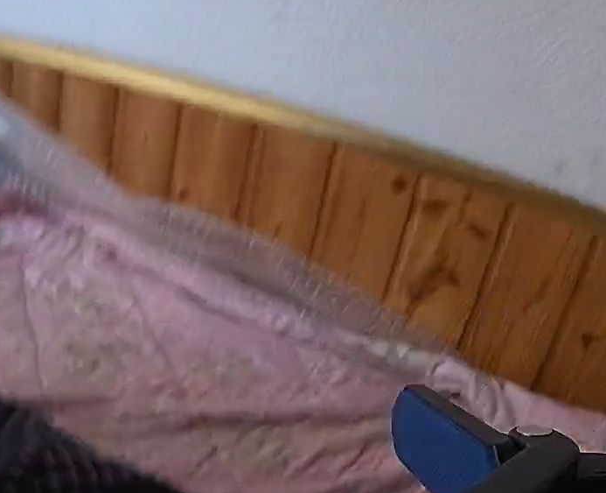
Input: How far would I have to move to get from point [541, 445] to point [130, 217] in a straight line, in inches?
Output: 27.0 inches.
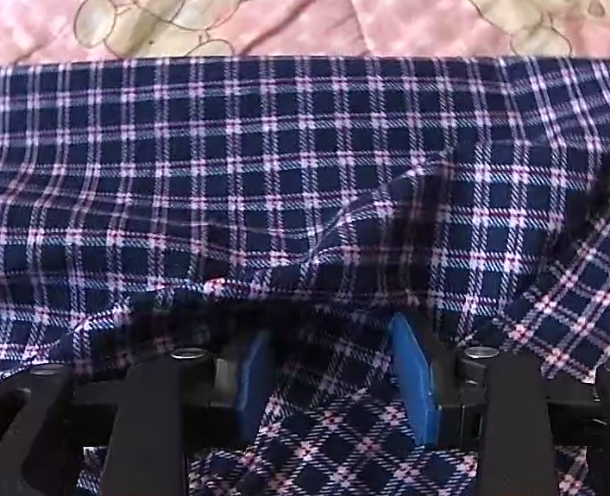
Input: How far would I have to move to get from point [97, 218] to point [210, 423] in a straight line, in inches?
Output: 3.4 inches.
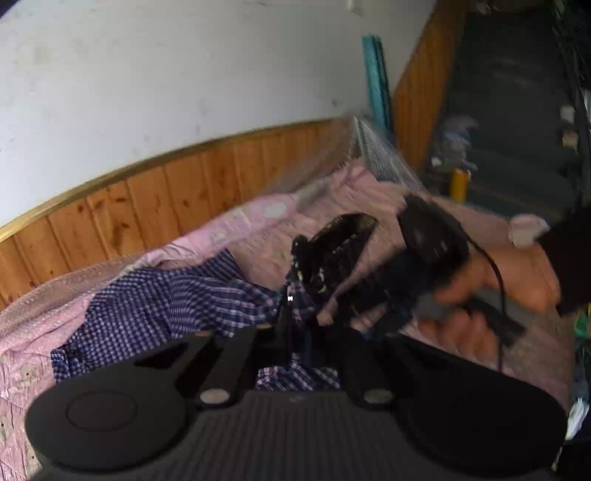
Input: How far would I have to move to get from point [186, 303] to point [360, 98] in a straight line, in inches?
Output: 35.5 inches.
